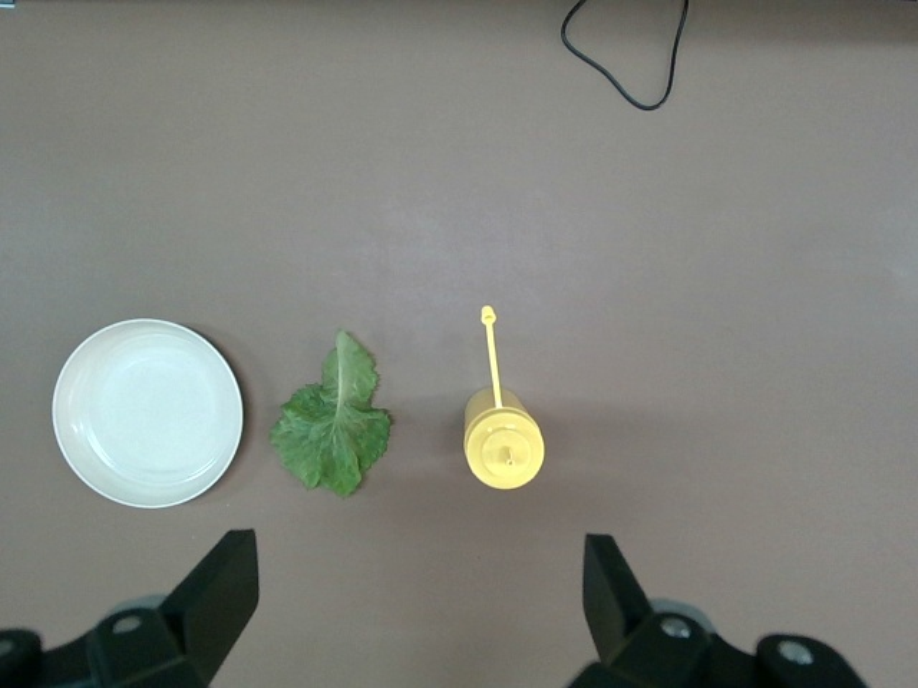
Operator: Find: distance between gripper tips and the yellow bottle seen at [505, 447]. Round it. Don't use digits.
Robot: twenty-six centimetres
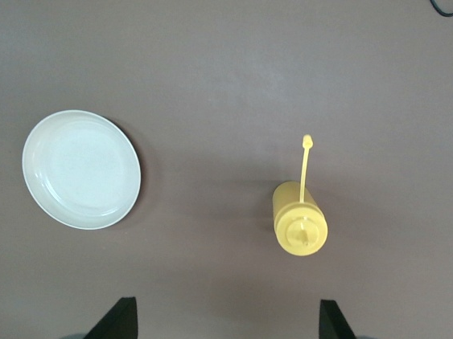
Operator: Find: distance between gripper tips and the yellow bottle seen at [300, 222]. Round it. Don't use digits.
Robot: twenty centimetres
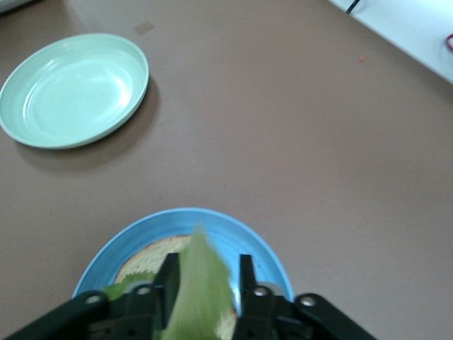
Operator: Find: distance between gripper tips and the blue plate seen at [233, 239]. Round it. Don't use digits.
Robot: eleven centimetres
